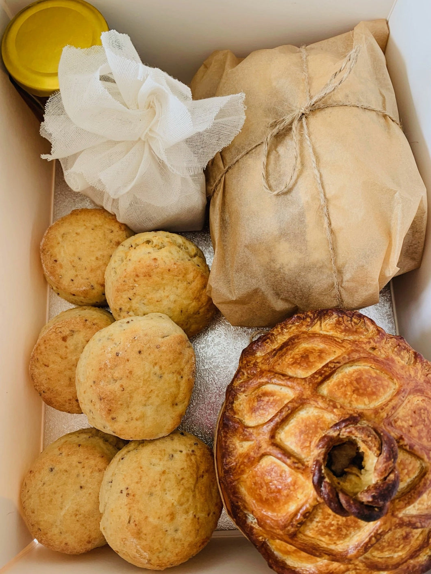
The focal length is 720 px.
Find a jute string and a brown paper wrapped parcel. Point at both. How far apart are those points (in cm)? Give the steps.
Jute string: pixel (295, 125), depth ≈ 38.6 cm
Brown paper wrapped parcel: pixel (311, 181), depth ≈ 38.2 cm
Offset in the image plane ≈ 3.1 cm
Depth offset = 38.6 - 38.2 = 0.4 cm
Distance = sqrt(offset in the image plane^2 + depth offset^2) = sqrt(3.1^2 + 0.4^2) = 3.1 cm
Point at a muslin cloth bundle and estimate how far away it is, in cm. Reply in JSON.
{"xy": [136, 135], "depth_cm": 39.6}
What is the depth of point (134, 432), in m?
0.386
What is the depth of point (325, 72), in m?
0.397
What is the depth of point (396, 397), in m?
0.349
